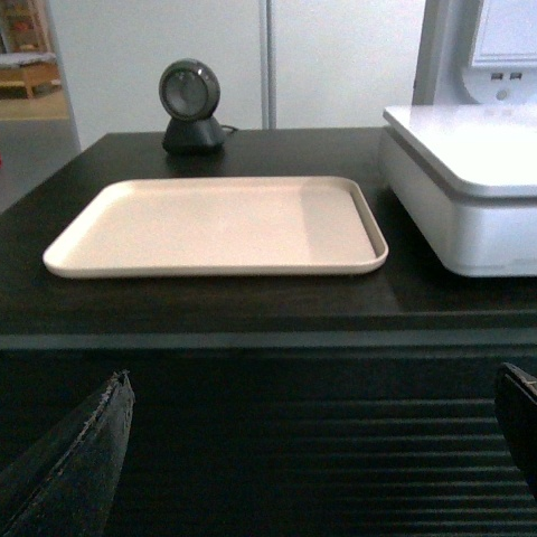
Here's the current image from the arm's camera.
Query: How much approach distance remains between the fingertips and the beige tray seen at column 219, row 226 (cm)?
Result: 35.4 centimetres
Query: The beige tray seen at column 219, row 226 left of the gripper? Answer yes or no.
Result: yes
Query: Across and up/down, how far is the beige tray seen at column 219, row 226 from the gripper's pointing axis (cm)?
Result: left 6.0 centimetres / down 12.0 centimetres
